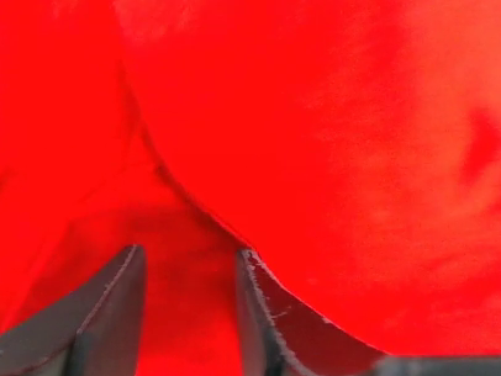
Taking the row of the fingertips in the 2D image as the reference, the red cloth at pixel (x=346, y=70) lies above it.
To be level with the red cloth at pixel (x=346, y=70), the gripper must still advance 1.9 inches.
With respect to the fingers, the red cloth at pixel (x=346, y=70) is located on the right.
